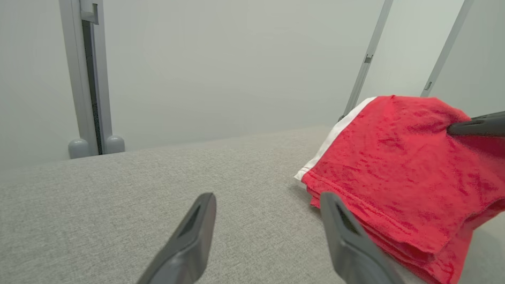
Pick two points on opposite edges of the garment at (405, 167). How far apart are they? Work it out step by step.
True span ≈ 16.2 cm
Endpoints: (344, 127), (486, 221)
Span in the image = sqrt((486 - 344)^2 + (221 - 127)^2) = 170 px
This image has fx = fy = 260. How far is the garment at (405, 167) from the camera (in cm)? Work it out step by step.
Distance from the camera = focal length * true span / span in the image = 260 * 16.2 / 170 = 24.8 cm
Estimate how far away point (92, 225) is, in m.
0.20
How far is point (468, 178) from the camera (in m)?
0.23
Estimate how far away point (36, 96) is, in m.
0.48
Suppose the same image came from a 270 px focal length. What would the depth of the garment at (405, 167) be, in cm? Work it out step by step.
Distance from the camera = focal length * true span / span in the image = 270 * 16.2 / 170 = 25.7 cm
